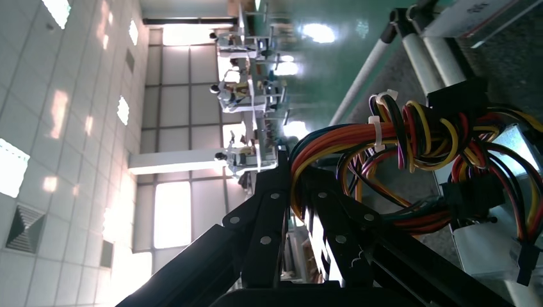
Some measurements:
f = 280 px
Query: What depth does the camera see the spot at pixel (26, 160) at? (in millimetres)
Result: Around 3942 mm.
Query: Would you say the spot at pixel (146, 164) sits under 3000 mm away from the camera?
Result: No.
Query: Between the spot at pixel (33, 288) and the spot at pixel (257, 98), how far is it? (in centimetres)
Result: Around 565.8 cm.
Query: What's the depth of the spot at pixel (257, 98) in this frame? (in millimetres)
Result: Around 7318 mm.
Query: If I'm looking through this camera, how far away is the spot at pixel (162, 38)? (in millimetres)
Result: Around 9671 mm.
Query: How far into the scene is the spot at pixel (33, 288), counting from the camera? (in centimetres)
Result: Around 394.0 cm.
